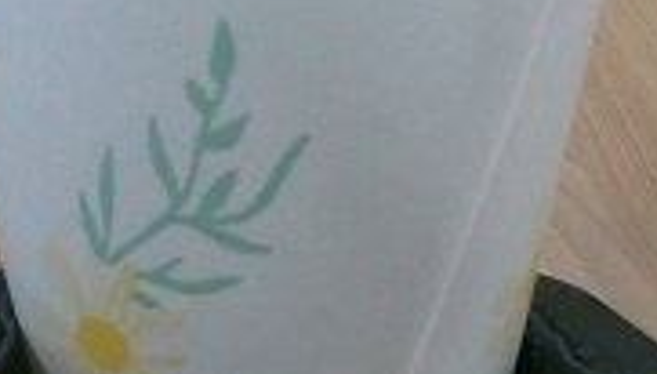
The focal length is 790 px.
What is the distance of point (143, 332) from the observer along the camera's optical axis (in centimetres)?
6.8

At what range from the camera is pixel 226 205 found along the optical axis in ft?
0.203

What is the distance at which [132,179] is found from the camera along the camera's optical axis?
6.1cm

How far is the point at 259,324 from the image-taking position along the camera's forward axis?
0.218 ft

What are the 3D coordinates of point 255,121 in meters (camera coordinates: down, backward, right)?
(-0.005, -0.059, -0.006)

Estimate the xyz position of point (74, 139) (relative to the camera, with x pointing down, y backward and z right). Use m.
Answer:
(-0.004, -0.061, -0.020)

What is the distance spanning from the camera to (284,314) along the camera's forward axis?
6.6 centimetres

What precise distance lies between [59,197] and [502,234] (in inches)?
1.49

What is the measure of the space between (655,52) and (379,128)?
0.837 ft

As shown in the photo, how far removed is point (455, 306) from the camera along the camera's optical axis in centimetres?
7.1

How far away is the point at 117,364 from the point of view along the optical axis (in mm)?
70

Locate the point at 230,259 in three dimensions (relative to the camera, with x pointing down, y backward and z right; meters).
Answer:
(0.006, -0.064, -0.008)

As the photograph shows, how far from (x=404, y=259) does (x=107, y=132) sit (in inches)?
1.03

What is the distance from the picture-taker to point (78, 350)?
0.071 metres

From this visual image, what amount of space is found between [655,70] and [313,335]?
246 millimetres

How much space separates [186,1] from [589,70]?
9.88 inches

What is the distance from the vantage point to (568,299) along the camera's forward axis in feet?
0.312
